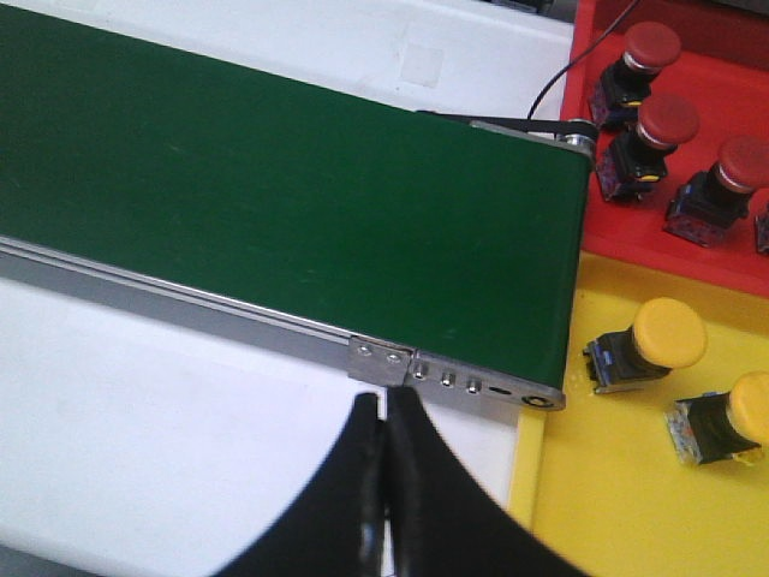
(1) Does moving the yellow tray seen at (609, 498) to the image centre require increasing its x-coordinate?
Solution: no
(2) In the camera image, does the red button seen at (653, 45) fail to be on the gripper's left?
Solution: yes
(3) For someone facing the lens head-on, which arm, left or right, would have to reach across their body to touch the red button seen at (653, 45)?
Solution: right
